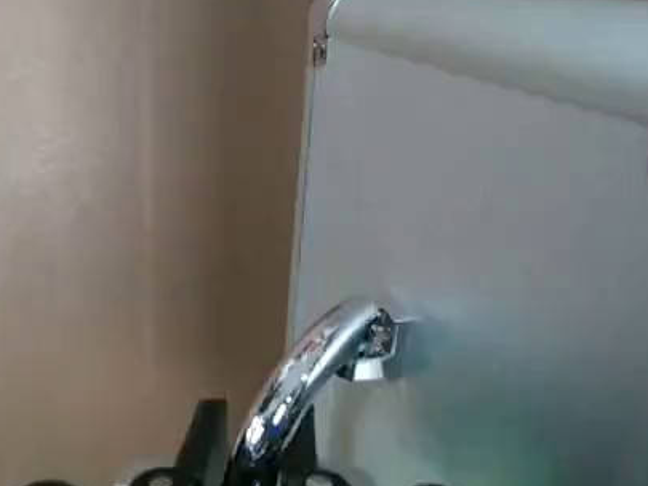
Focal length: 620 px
By my estimate, point 556,27 is 125 mm from the camera.
Along the camera's viewing axis, point 386,186 is 222 mm out.
Of point 36,221 and the slim chrome handle at 292,402, the one sitting further away is point 36,221.
The segment joining point 552,8 and the slim chrome handle at 292,402 has a length of 102 mm.
Between point 104,330 and point 556,27, the distance is 334 mm.
Along the camera's viewing axis, point 560,451 is 185 mm out.
Of point 98,339 and point 552,8, the one farther from the camera is point 98,339.
Point 104,330 has a depth from the camera of 385 mm.
